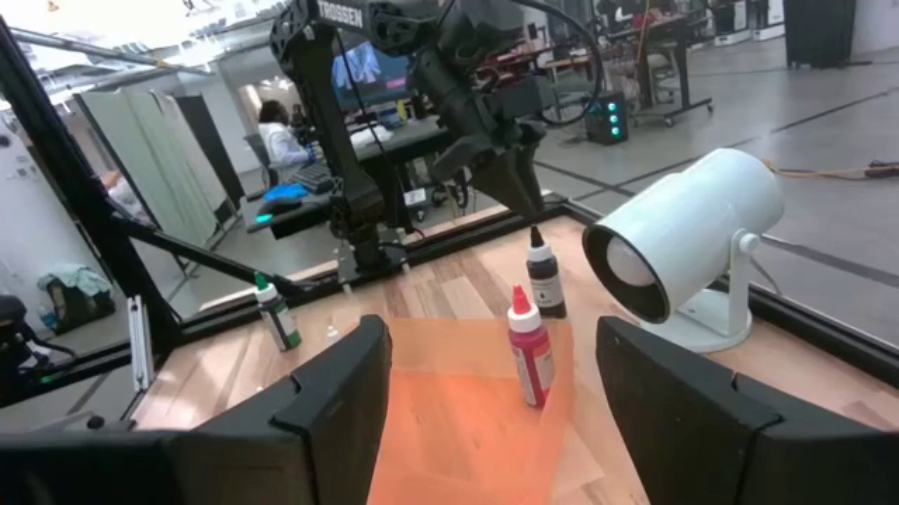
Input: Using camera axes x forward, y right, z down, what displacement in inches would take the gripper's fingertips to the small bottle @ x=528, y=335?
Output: (11.1, 2.2, 2.0)
